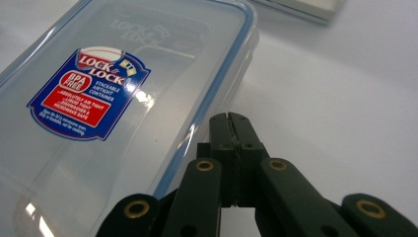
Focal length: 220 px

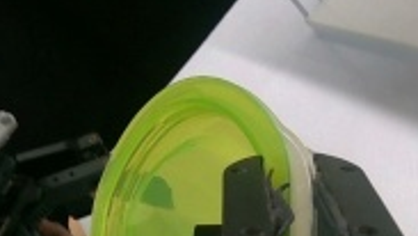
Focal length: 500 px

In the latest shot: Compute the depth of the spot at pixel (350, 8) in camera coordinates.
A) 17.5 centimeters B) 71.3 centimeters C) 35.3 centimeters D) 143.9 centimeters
C)

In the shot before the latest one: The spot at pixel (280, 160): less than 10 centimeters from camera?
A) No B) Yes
B)

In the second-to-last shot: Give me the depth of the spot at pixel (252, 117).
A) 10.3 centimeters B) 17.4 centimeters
B)

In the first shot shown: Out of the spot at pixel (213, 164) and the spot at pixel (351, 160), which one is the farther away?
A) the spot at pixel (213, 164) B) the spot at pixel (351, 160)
B)

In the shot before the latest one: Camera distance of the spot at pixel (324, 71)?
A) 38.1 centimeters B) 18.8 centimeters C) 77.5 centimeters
B)

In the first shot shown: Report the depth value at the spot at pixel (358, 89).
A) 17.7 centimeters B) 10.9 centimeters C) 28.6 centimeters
A)

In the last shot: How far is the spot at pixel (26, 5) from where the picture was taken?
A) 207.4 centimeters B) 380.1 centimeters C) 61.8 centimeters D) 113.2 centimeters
D)

